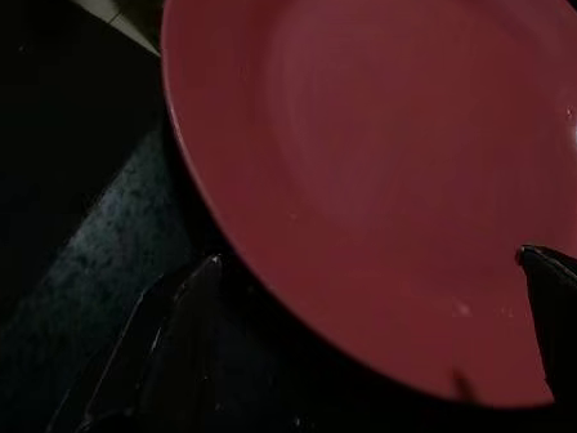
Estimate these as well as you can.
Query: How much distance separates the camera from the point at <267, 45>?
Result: Depth: 17.2 cm.
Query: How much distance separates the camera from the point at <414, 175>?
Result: Depth: 18.0 cm.
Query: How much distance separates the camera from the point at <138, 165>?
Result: Depth: 15.3 cm.
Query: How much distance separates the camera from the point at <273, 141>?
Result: Depth: 16.1 cm.
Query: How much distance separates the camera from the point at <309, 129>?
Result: Depth: 17.0 cm.
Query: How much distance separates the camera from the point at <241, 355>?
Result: Depth: 14.0 cm.
